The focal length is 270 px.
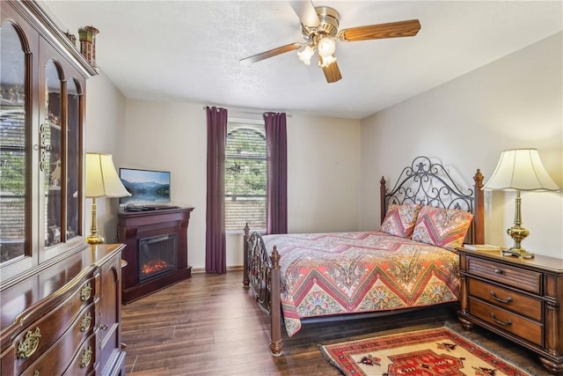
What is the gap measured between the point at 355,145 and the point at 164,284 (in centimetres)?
386

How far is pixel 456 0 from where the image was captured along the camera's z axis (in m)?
1.86

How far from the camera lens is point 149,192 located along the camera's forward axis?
375 centimetres

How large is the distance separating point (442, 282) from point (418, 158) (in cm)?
181

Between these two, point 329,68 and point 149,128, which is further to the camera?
point 149,128

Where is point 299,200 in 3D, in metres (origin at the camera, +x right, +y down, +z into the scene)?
(0.31, 0.21, 4.72)

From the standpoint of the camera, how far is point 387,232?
3.70 metres

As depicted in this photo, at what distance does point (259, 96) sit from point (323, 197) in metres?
2.08

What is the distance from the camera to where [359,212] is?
16.4 ft

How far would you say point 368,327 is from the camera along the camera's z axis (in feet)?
8.57

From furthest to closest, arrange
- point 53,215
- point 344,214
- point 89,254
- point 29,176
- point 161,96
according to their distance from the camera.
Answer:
point 344,214 > point 161,96 > point 89,254 > point 53,215 > point 29,176

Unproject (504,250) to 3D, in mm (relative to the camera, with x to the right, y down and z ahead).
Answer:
(1947, 545, 2365)

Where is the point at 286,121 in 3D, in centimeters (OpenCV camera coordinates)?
(8, -113, 457)

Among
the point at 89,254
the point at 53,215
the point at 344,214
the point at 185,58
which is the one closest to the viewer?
the point at 53,215

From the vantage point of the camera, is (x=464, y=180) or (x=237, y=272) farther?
(x=237, y=272)

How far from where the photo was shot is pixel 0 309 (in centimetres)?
80

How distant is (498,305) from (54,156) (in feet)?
10.8

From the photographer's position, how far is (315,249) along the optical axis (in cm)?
273

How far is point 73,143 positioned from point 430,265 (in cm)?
295

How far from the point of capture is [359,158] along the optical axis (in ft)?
16.5

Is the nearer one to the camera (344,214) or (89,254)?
(89,254)

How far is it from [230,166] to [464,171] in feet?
10.7

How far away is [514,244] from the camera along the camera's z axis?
2504 millimetres
